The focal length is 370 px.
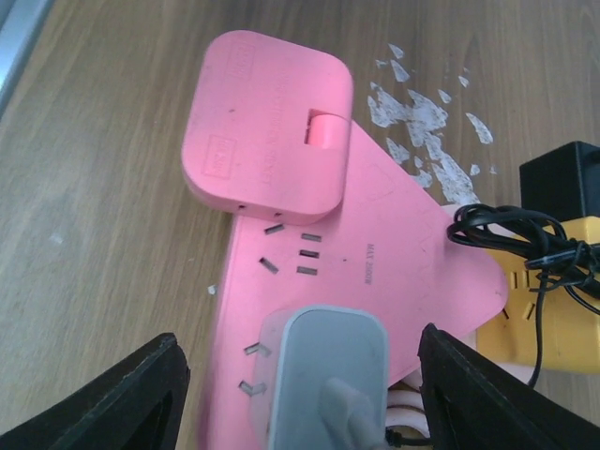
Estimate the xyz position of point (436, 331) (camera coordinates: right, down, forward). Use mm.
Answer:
(33, 25, 88)

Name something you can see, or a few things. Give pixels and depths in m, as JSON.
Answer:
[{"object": "black box", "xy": [562, 178], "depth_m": 0.179}]

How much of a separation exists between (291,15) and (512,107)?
18.4 centimetres

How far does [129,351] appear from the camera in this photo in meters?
0.154

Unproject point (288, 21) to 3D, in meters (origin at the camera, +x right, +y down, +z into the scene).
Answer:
(-0.008, -0.129, 0.229)

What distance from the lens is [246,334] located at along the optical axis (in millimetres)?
123

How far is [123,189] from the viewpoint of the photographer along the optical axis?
17.0cm

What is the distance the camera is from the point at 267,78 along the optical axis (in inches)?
5.10

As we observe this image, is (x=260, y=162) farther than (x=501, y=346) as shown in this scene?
No

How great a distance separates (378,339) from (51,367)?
132mm

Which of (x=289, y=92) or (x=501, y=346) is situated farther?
(x=501, y=346)

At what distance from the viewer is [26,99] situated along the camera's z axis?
16.5 cm

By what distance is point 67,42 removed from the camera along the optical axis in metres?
0.178

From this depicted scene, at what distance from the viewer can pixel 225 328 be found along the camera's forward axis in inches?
4.79

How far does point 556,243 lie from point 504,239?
0.016 meters

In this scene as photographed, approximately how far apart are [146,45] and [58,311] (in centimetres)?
13.9

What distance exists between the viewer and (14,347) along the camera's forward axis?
0.463 ft

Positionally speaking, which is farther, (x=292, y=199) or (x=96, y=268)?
(x=96, y=268)
